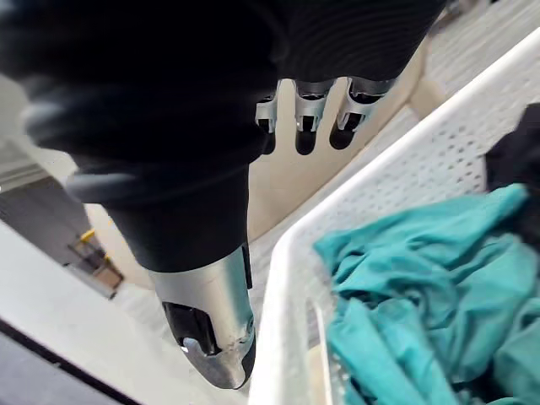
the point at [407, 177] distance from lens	23 cm
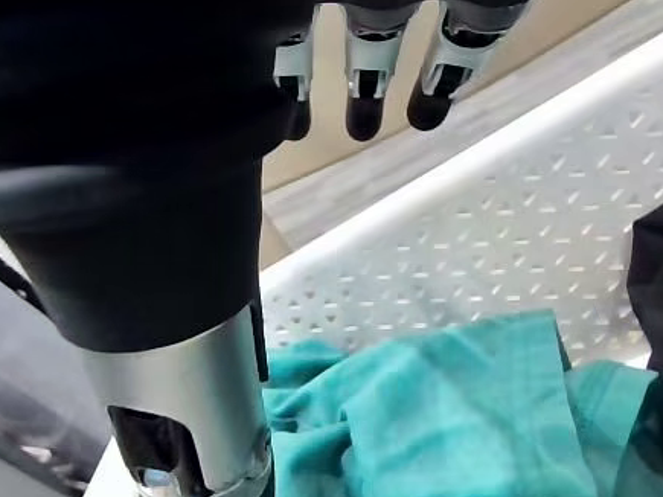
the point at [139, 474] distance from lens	7 cm
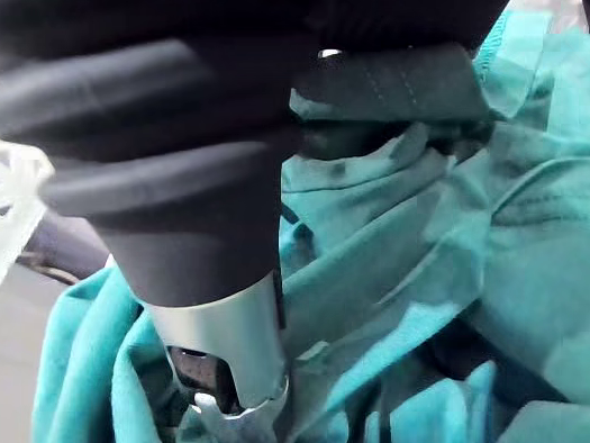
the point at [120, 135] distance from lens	5 cm
